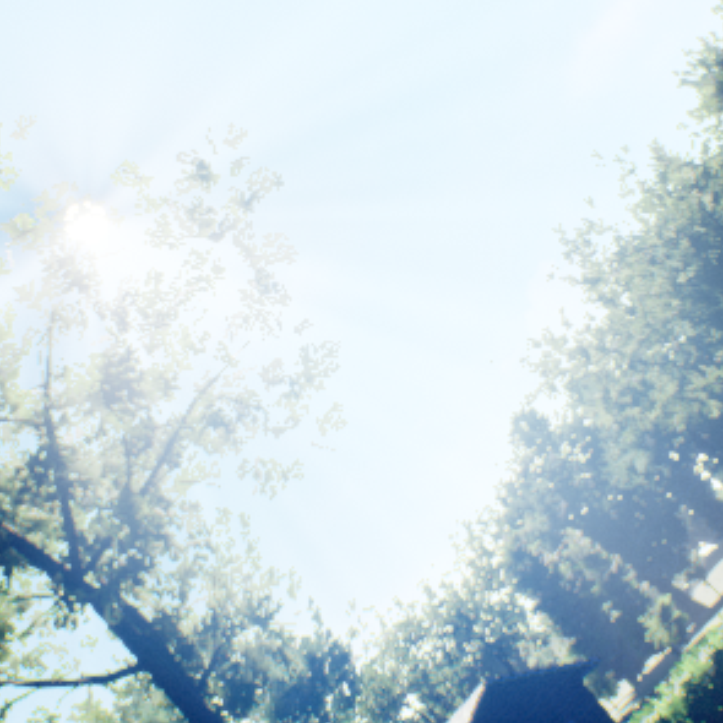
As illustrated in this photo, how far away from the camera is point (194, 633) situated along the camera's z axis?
2477 centimetres

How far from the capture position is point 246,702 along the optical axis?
23674 mm

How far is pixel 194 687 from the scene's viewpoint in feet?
67.6

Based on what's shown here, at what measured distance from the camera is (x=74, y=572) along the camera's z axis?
64.9 feet

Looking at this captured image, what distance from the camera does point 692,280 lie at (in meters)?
44.3

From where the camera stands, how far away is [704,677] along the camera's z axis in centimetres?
3040

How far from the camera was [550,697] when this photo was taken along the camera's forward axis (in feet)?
119

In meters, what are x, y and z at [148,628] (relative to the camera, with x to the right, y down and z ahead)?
(-5.08, 6.08, 19.91)

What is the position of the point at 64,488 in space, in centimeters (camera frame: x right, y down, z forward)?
(-725, 287, 1993)

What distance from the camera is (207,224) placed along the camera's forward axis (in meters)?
21.3

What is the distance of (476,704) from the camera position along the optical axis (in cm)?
3352
